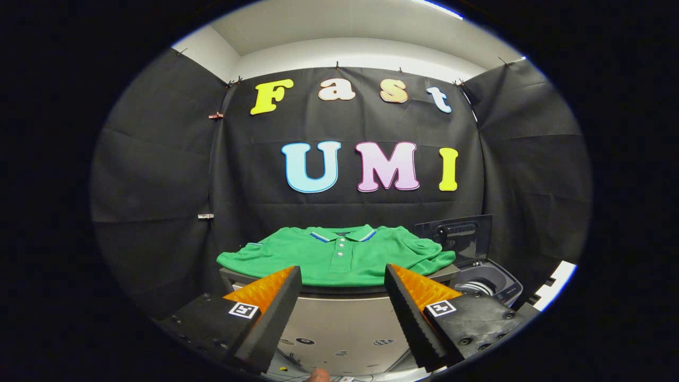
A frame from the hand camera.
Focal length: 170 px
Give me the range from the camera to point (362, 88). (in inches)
35.9 inches
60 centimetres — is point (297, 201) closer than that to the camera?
no
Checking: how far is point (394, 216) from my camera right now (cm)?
93.3 centimetres
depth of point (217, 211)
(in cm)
78.1 centimetres
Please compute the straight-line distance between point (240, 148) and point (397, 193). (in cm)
96.3 centimetres
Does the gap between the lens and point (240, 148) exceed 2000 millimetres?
no
